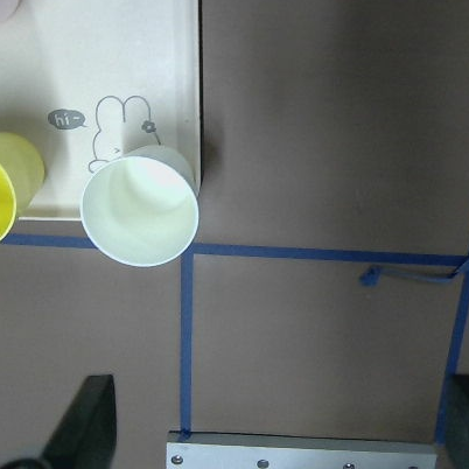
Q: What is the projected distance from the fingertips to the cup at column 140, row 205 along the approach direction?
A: I'd say 0.280 metres.
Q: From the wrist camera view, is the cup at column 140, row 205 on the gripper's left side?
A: yes
